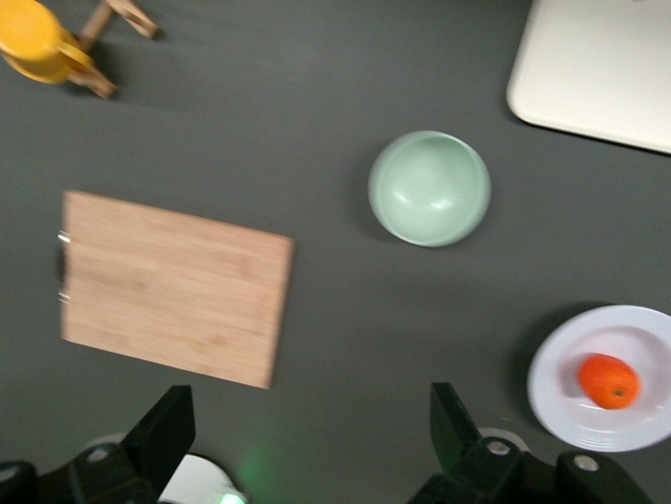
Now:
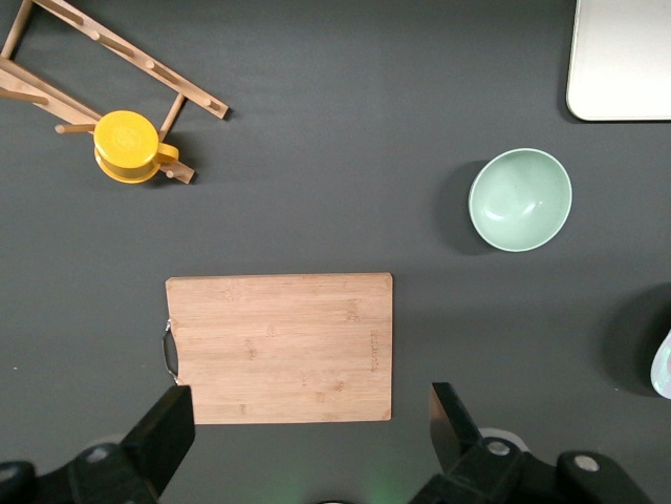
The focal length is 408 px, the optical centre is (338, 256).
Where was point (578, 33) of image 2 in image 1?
[534, 21]
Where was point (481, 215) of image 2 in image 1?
[390, 197]
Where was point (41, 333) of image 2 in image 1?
out of view
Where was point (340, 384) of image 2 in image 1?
[220, 339]
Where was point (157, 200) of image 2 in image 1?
[74, 109]
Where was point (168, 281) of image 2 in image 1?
[67, 193]
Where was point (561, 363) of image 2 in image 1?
[451, 375]
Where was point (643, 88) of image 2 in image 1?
[592, 100]
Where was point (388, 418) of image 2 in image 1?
[265, 387]
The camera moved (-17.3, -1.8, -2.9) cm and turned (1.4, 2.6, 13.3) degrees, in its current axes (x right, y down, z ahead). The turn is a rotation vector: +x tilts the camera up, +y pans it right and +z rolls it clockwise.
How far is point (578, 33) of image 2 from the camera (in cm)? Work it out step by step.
Match in image 1: (534, 21)
Lens distortion: small
With the camera's turn undone = (534, 21) rotated by (-1.4, -2.6, -13.3) degrees = (453, 3)
Shift in x = 453 − 578 = -125 px
Pixels from centre = 453 − 338 = 115 px
Depth = (focal length × move right − pixels from centre × move ahead) ÷ shift = (408 × (-17.3) − 115 × (-2.9)) ÷ (-125) = (-7058.4 − (-333.5)) ÷ (-125) = -6724.9 ÷ (-125) = 53.8 cm
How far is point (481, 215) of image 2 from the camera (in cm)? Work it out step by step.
Match in image 1: (390, 197)
Lens distortion: small
With the camera's turn undone = (390, 197) rotated by (-1.4, -2.6, -13.3) degrees = (358, 199)
Shift in x = 358 − 481 = -123 px
Pixels from centre = 358 − 338 = 20 px
Depth = (focal length × move right − pixels from centre × move ahead) ÷ shift = (408 × (-17.3) − 20 × (-2.9)) ÷ (-123) = (-7058.4 − (-58)) ÷ (-123) = -7000.4 ÷ (-123) = 56.9 cm
